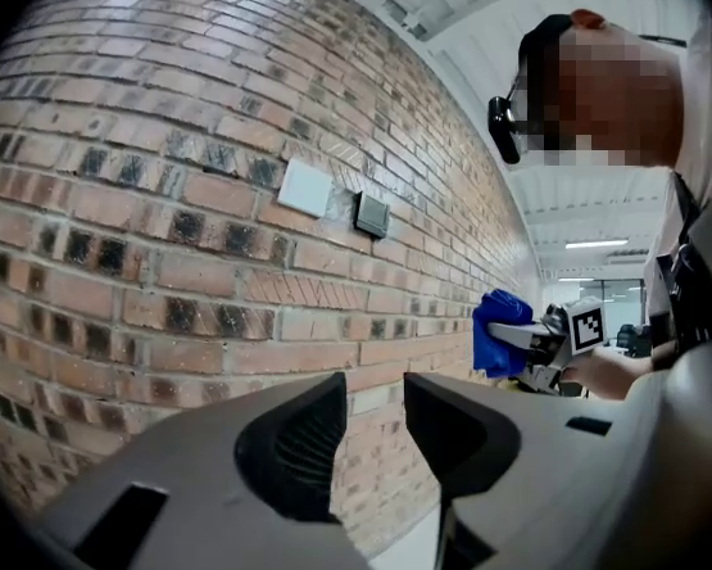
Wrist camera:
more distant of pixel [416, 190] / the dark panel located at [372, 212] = pixel [416, 190]
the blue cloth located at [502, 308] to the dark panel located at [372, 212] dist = 32 centimeters
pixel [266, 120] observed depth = 27 centimeters
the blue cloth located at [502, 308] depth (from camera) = 26 centimeters
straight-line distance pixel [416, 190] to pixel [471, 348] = 75 centimeters
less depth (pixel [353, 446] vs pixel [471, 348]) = pixel [353, 446]
